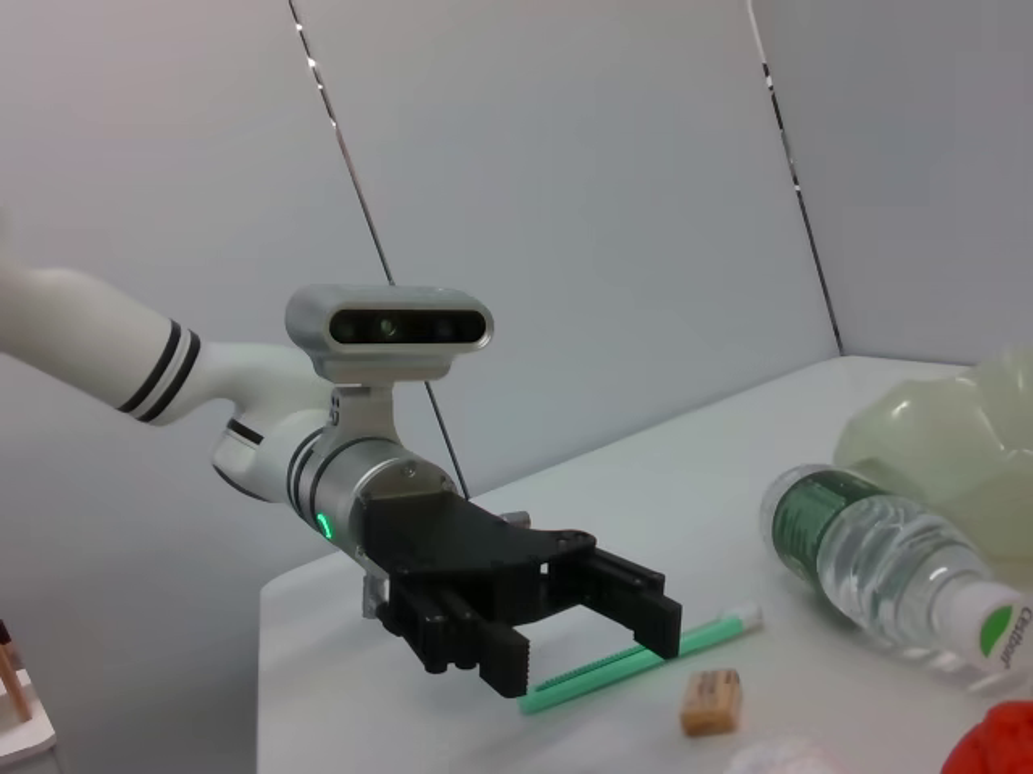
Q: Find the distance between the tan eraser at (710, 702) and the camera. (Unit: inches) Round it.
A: Maybe 16 in.
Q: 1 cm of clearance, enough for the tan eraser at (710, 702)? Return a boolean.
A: False
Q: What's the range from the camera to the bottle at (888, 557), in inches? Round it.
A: Looks like 16 in.
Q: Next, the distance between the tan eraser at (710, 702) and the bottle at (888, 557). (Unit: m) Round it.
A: Roughly 0.10 m.
